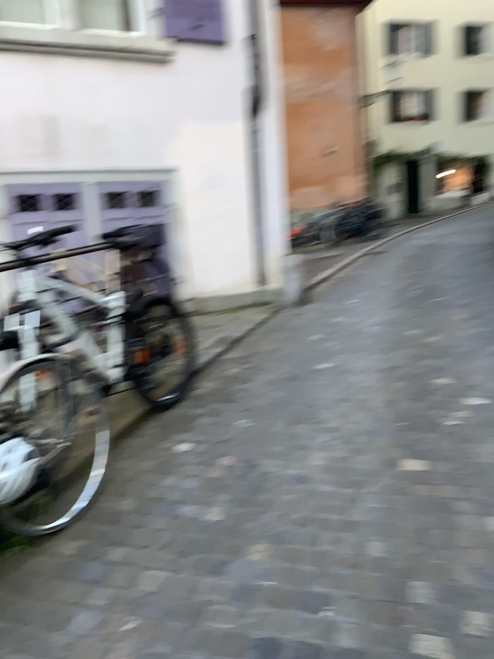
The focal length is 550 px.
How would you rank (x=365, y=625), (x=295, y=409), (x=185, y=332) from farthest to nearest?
(x=185, y=332) > (x=295, y=409) > (x=365, y=625)

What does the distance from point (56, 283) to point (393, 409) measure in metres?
2.02

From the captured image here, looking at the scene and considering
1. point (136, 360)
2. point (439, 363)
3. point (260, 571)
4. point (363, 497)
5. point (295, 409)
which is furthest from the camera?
point (439, 363)

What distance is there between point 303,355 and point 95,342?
6.70ft

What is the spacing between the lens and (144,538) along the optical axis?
2.14 meters

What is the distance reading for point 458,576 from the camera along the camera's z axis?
182cm

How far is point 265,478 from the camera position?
254cm

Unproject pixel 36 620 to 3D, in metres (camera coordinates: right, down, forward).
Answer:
(-0.67, 0.95, 1.74)

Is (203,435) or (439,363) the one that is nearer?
(203,435)

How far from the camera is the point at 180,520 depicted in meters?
2.25

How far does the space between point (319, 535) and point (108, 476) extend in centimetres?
108

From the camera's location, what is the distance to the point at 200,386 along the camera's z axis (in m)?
3.85

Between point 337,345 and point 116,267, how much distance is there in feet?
7.23

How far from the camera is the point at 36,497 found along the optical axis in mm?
2389

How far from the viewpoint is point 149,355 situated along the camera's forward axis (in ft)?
10.4

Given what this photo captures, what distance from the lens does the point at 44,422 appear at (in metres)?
2.17

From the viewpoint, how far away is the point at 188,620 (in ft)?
5.57

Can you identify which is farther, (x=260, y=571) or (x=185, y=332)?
(x=185, y=332)

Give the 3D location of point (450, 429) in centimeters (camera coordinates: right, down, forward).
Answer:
(110, 58, 294)

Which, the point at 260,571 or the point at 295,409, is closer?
the point at 260,571

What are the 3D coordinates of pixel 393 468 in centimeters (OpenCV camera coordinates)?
(69, 68, 257)

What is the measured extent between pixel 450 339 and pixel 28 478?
351cm

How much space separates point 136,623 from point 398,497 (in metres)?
1.18
